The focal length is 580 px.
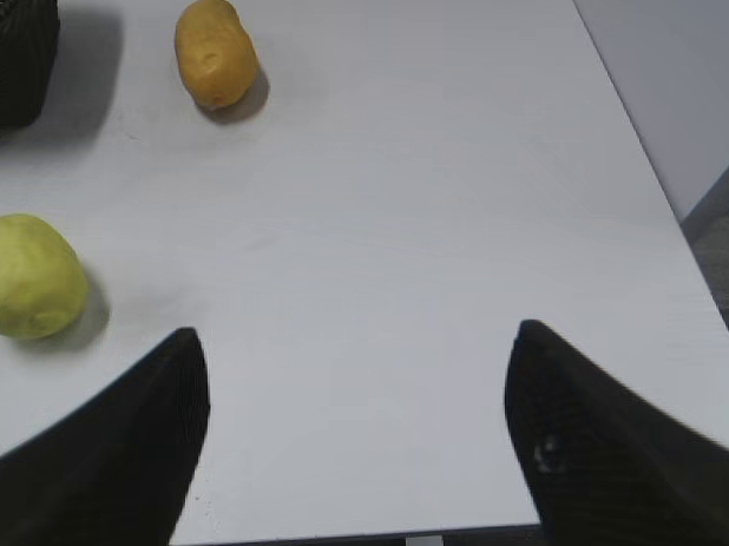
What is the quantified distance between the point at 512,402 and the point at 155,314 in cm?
28.8

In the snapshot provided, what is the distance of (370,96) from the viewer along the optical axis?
0.471 m

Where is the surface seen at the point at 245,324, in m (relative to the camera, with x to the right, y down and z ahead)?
(-0.072, 0.032, 0.355)

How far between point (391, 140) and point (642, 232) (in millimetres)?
190

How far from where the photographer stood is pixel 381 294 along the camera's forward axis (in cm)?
36.7

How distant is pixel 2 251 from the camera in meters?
0.310

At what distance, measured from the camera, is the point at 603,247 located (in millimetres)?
385

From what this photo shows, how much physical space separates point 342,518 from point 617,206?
0.901 ft

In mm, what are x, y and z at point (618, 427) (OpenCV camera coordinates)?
(35, 21, 81)

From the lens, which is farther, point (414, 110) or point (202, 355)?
point (414, 110)

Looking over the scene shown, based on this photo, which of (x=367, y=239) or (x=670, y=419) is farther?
(x=367, y=239)

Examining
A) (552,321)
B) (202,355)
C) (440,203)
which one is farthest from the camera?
(440,203)

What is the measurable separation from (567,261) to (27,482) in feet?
1.169

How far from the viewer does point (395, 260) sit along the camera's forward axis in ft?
1.251

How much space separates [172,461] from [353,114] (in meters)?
0.392

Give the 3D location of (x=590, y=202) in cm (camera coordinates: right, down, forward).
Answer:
(15.9, -5.0, 40.6)

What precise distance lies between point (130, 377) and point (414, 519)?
23.4 cm

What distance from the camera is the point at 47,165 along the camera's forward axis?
1.405 ft

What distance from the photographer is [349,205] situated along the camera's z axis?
407 millimetres

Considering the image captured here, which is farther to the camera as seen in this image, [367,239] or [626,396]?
[367,239]

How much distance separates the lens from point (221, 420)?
0.323 m

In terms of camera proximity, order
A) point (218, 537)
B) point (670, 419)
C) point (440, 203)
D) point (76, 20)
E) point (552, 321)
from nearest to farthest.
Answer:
point (670, 419) → point (218, 537) → point (552, 321) → point (440, 203) → point (76, 20)

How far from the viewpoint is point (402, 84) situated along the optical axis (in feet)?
1.570
